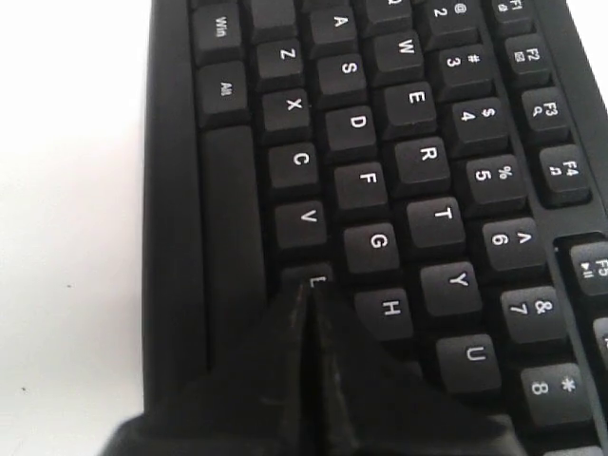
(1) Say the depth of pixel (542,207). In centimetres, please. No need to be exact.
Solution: 13 cm
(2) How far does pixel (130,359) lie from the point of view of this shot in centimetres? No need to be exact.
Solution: 15 cm
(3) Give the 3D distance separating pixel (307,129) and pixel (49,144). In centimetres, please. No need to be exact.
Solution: 10 cm
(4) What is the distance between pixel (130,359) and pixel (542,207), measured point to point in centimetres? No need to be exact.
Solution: 13 cm
